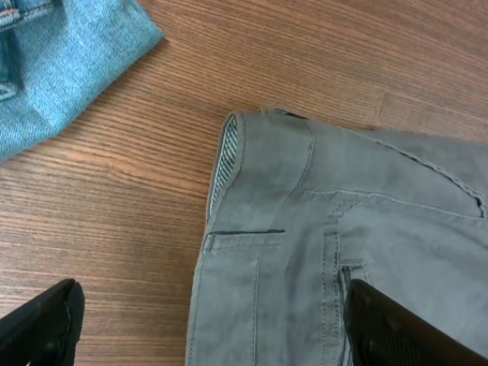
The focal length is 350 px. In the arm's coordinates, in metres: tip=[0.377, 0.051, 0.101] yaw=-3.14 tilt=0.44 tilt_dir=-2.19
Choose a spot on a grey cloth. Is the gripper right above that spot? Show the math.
Grey cloth: at (416, 214)
Where the gripper would land: (163, 212)
Offset right in the picture: about 0.184 m
Offset up in the picture: about -0.010 m
Picture right, in the arm's axes = (cos(yaw), sin(yaw)) = (cos(-3.14), sin(-3.14)) = (-1.000, -0.002)
Picture up, in the arm's axes = (-sin(yaw), cos(yaw)) = (0.002, -1.000)
Move = offset right * picture right + offset up * picture up = 0.184 * (-1.000, -0.002) + (-0.010) * (0.002, -1.000) = (-0.184, 0.010) m
Target = tip + move = (0.377, 0.051) + (-0.184, 0.010) = (0.193, 0.061) m
Distance to move = sqrt((-0.184)^2 + 0.010^2) = 0.184 m
Lined up (within 0.02 m)? 0.184 >= 0.02, so no
